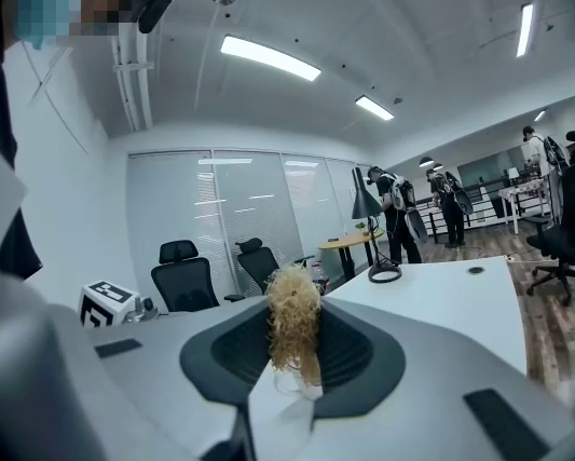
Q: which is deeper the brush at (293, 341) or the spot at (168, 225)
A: the spot at (168, 225)
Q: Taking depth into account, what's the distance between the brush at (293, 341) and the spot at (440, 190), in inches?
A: roughly 138.7 in
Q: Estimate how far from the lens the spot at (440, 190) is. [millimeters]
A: roughly 2172 mm
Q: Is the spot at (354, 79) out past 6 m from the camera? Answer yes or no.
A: no
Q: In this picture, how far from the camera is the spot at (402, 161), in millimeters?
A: roughly 3455 mm
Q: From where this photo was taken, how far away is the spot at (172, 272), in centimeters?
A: roughly 129.7 cm
